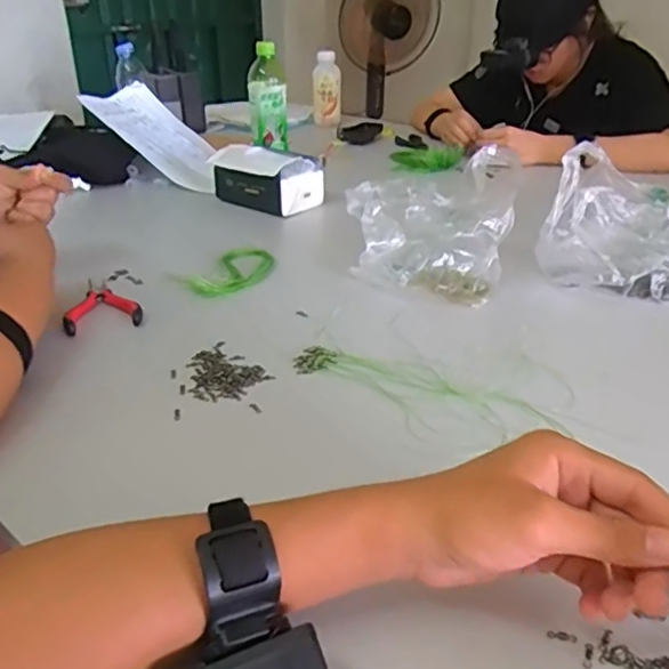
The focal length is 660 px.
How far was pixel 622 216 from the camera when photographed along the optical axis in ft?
2.33

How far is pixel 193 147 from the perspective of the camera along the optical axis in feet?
4.17

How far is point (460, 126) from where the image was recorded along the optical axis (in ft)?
3.92

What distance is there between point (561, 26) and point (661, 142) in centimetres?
27.3

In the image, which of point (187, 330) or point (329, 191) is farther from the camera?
point (329, 191)

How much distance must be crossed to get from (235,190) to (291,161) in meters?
0.12

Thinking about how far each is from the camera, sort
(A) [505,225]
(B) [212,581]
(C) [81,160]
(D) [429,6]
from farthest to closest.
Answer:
(D) [429,6] → (C) [81,160] → (A) [505,225] → (B) [212,581]

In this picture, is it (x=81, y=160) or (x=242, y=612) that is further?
(x=81, y=160)

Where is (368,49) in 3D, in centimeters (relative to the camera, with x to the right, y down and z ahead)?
(13.9, -117.2, 270.7)

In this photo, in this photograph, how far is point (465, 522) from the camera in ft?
1.02

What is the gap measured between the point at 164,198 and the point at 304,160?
1.076ft

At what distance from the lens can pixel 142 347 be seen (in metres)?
0.60

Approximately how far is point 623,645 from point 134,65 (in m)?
1.34

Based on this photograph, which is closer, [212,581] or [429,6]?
[212,581]

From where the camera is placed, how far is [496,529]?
12.01 inches

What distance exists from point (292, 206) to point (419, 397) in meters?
0.49

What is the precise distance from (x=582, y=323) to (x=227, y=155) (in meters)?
0.61

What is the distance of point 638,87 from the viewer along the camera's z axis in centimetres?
124.6

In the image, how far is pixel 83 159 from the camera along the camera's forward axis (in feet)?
3.72

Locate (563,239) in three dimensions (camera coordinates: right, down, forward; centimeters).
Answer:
(26.2, -10.9, 75.4)

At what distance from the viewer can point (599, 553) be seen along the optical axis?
0.29 m

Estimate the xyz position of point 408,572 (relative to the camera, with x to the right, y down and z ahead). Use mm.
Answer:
(37, 120, 333)

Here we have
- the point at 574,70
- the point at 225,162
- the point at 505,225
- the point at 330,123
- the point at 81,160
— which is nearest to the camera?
the point at 505,225
